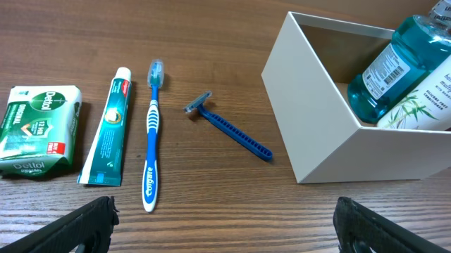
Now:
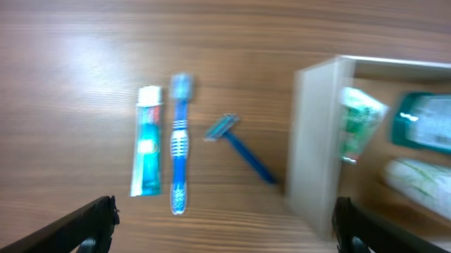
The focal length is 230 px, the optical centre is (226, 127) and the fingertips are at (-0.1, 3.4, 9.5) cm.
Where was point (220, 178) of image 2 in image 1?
[202, 160]
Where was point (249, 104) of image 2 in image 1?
[219, 94]
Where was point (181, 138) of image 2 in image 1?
[153, 111]
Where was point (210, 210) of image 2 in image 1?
[196, 205]
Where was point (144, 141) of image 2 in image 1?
[109, 109]
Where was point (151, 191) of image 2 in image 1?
[104, 178]
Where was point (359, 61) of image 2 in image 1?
[300, 20]
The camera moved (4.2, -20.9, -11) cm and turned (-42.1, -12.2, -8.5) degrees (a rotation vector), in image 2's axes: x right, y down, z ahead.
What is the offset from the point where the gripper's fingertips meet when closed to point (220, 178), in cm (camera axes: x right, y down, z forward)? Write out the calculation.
Match in image 1: (202, 160)
Lens distortion: small
Without the rotation = (202, 160) rotated by (42.1, 12.2, 8.5) degrees = (263, -29)
Shift in y = -29 - 178 = -207 px
Pixels from centre = -29 - 127 = -156 px
Depth = (focal length * move down - pixels from centre * move ahead) / shift = (230 * (-20.9) - (-156) * (-11)) / (-207) = (-4807 - 1716) / (-207) = -6523 / (-207) = 31.5 cm
Right of the camera = (x - centre x) * depth / focal length = (220 - 226) * 31.5 / 230 = -0.8 cm
Down from the camera = (y - centre y) * depth / focal length = (178 - 127) * 31.5 / 230 = 7.0 cm
Offset = (right, down, depth) - fingertips = (-0.8, 7.0, 31.5) - (-0.1, 3.4, 9.5) = (-0.7, 3.6, 22.0) cm
Would the fingertips close on that exact spot? no
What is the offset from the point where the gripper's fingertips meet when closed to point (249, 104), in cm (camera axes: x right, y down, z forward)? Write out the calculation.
Match in image 1: (219, 94)
Lens distortion: small
Without the rotation = (219, 94) rotated by (42.1, 12.2, 8.5) degrees = (308, -151)
Shift in y = -151 - 104 = -255 px
Pixels from centre = -151 - 127 = -278 px
Depth = (focal length * move down - pixels from centre * move ahead) / shift = (230 * (-20.9) - (-278) * (-11)) / (-255) = (-4807 - 3058) / (-255) = -7865 / (-255) = 30.8 cm
Right of the camera = (x - centre x) * depth / focal length = (249 - 226) * 30.8 / 230 = 3.1 cm
Down from the camera = (y - centre y) * depth / focal length = (104 - 127) * 30.8 / 230 = -3.1 cm
Offset = (right, down, depth) - fingertips = (3.1, -3.1, 30.8) - (-0.1, 3.4, 9.5) = (3.2, -6.5, 21.3) cm
Would the fingertips close on that exact spot? no
